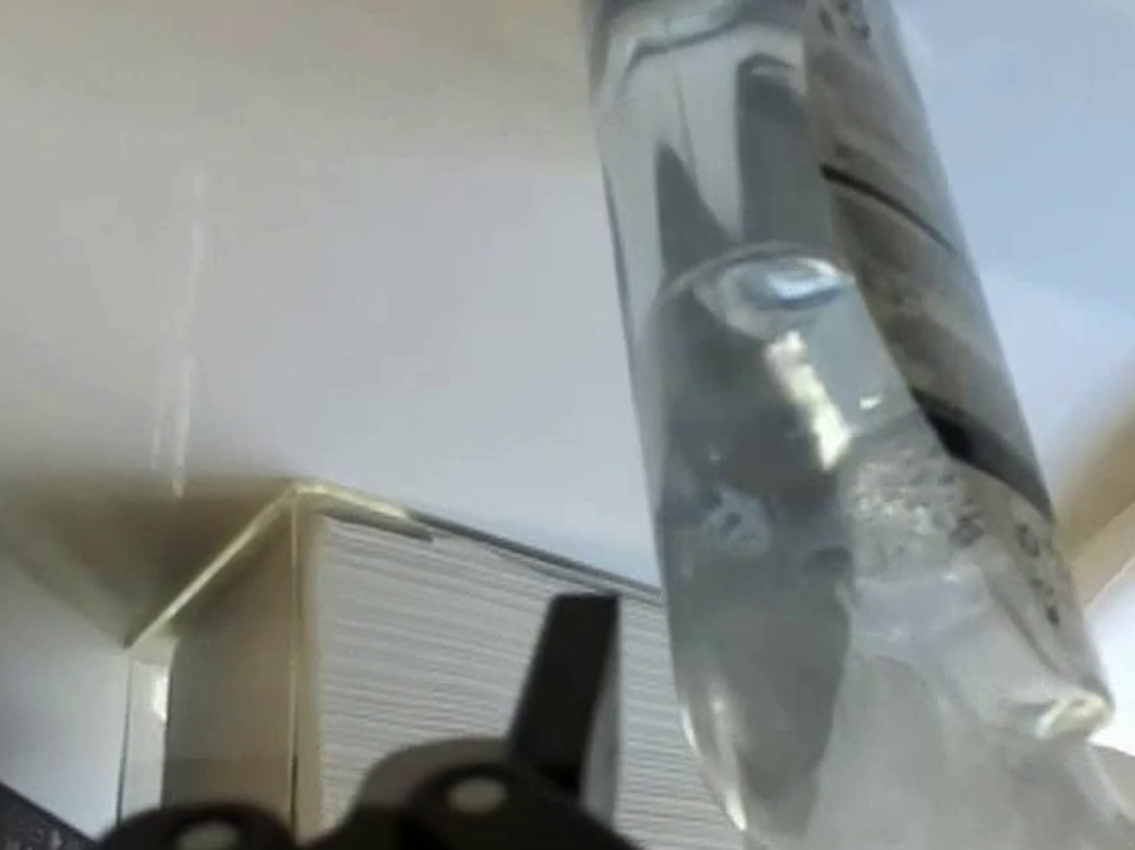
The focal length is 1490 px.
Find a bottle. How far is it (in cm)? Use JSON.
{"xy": [883, 655], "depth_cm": 16.6}
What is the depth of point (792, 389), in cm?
18.2
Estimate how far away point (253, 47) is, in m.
0.26
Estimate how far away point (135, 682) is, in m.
0.41
